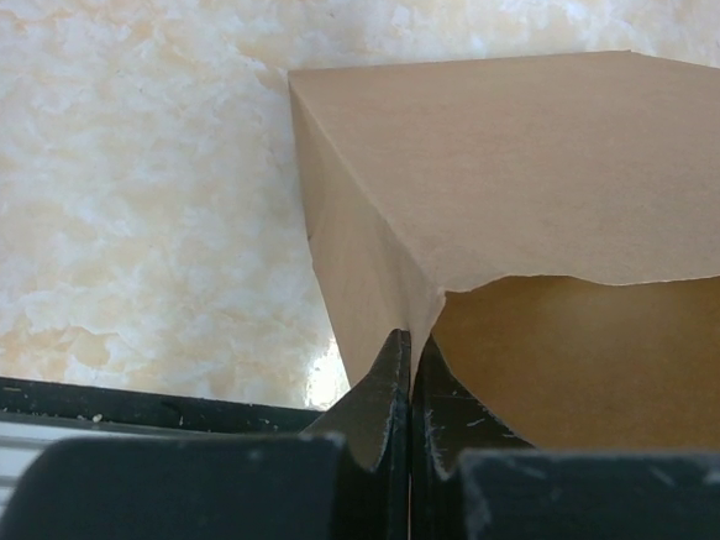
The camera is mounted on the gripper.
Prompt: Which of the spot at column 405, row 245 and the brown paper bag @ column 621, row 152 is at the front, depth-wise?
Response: spot at column 405, row 245

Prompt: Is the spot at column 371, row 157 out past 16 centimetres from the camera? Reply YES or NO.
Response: YES

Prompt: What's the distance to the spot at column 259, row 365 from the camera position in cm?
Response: 42.8

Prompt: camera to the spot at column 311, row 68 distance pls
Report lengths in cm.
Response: 41.6

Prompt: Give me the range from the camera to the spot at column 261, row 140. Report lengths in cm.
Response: 41.7

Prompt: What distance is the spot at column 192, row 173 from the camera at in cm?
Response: 41.5

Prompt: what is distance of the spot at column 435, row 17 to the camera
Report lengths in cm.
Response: 42.0

